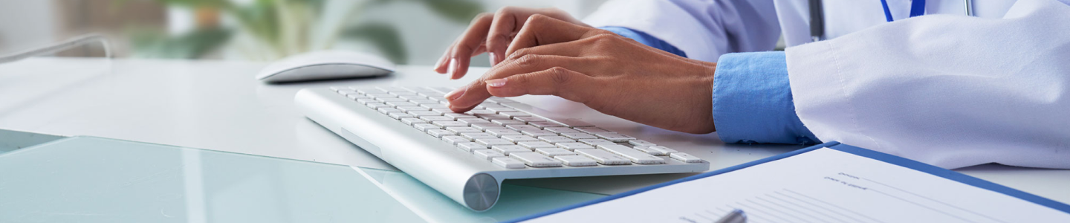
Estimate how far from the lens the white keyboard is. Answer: 43.7 centimetres
